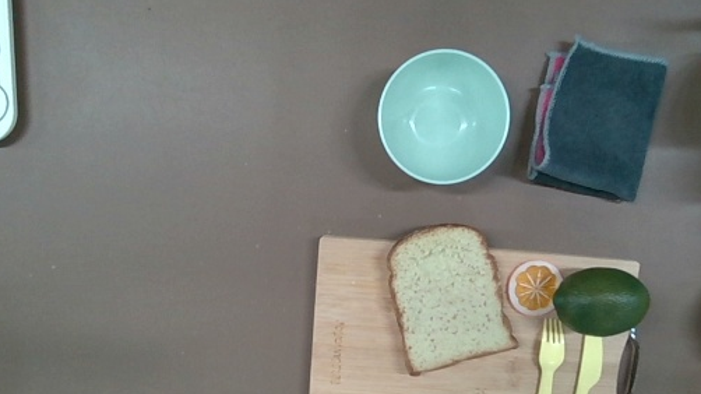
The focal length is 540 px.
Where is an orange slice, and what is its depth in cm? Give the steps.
Position in the image: (535, 281)
Edges: (524, 313), (541, 259)
Apparent size = √((541 − 524)² + (313 − 259)²) = 57 px
True size ≈ 5.7 cm
Depth = focal length × true size / apparent size = 540 × 5.7 / 57 = 54.0 cm
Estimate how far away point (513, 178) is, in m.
0.554
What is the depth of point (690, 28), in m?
0.532
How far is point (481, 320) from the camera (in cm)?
56.0
